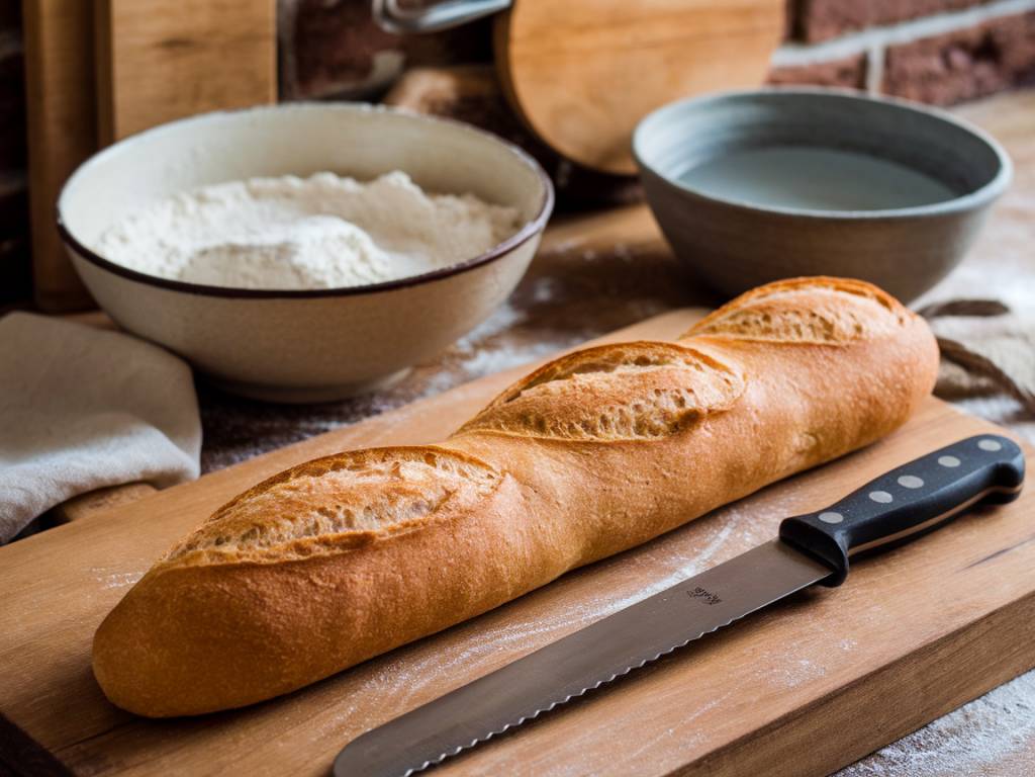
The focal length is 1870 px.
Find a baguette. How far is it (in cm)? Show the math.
Location: (509, 495)
Opposite edges: (99, 670), (925, 328)
Size in the image = √((925 - 99)² + (670 - 328)²) = 894 px
Actual size ≈ 40.5 cm
Depth = focal length × actual size / size in the image = 1870 × 40.5 / 894 = 84.7 cm
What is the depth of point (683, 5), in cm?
124.6
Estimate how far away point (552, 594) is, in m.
0.856
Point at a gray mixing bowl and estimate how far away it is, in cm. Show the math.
Location: (816, 185)
Opposite edges: (642, 176), (999, 195)
Size in the image = √((999 - 642)² + (195 - 176)²) = 358 px
Actual size ≈ 22.5 cm
Depth = focal length × actual size / size in the image = 1870 × 22.5 / 358 = 117.5 cm
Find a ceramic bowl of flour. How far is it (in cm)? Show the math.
Location: (294, 236)
Opposite edges: (67, 245), (543, 228)
Size in the image = √((543 - 67)² + (245 - 228)²) = 476 px
Actual size ≈ 26.2 cm
Depth = focal length × actual size / size in the image = 1870 × 26.2 / 476 = 102.9 cm
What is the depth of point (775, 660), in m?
0.821
